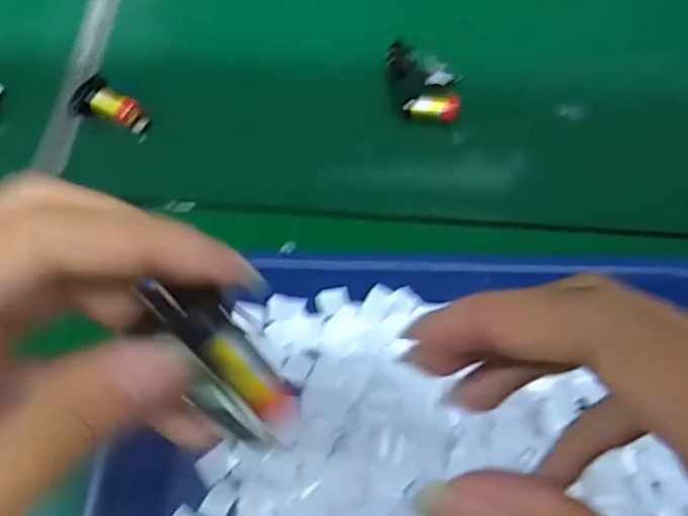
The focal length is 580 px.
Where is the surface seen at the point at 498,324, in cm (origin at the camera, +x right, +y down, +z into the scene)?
(3.4, 1.5, 12.8)

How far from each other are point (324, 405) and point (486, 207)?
20.15 inches

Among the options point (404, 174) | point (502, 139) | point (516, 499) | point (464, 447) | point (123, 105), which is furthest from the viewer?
point (404, 174)

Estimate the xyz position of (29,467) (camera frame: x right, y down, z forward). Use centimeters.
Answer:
(-6.9, 4.6, 12.7)

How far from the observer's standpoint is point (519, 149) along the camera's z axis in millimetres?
715

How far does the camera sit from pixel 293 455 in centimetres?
30.5

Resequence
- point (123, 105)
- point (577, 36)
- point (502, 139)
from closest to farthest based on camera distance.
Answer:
1. point (123, 105)
2. point (577, 36)
3. point (502, 139)

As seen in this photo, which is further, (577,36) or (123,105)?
(577,36)

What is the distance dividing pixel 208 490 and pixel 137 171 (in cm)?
59.2

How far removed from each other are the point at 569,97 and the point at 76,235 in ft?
2.114

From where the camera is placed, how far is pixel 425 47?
79.4 centimetres

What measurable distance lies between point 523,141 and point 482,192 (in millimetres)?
88

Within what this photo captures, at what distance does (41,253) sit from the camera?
0.123m

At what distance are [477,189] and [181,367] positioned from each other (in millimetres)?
684

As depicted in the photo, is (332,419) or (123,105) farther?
(123,105)

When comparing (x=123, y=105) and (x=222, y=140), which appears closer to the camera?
(x=123, y=105)

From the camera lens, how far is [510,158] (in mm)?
731

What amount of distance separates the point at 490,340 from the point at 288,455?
8.12 inches

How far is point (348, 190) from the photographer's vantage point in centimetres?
84.3

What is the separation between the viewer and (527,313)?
125 millimetres

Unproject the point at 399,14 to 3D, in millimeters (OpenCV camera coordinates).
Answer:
(76, -336, 798)

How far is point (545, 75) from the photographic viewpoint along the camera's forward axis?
0.686 meters

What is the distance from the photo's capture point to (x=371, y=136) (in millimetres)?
838
